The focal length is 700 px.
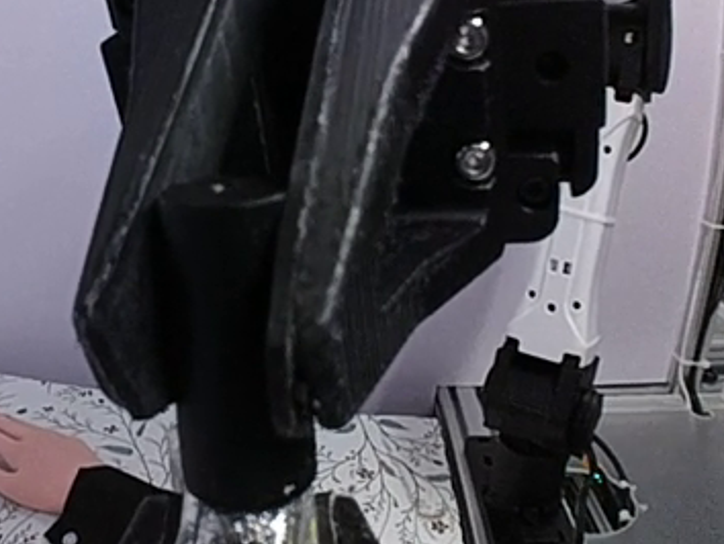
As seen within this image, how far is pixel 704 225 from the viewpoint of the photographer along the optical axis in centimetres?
71.3

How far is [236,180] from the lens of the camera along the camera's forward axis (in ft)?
0.23

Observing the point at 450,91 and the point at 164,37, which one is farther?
the point at 450,91

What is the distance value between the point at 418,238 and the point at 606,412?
68.2 cm

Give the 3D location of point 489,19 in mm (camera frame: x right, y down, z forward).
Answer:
(22, -40, 106)

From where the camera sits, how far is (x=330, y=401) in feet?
0.21

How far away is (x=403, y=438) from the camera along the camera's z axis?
661 millimetres

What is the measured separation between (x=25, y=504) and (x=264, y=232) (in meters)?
0.52

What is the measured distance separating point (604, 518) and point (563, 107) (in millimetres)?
506

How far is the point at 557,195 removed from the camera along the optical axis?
0.434 ft

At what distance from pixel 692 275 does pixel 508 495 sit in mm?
368

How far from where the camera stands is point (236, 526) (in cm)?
7.5

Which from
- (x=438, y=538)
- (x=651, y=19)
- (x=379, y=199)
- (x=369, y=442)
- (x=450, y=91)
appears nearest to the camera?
(x=379, y=199)

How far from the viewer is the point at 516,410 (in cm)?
49.6

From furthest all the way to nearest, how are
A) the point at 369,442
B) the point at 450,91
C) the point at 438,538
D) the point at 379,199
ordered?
1. the point at 369,442
2. the point at 438,538
3. the point at 450,91
4. the point at 379,199

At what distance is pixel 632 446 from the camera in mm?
652

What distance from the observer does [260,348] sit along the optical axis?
0.227ft

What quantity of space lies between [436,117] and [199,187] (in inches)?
2.13

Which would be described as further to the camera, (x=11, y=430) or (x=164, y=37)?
(x=11, y=430)

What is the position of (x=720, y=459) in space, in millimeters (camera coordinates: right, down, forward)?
(363, 194, 629)

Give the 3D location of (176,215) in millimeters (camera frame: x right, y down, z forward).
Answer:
(-18, -5, 66)

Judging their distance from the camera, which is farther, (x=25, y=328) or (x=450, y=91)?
(x=25, y=328)
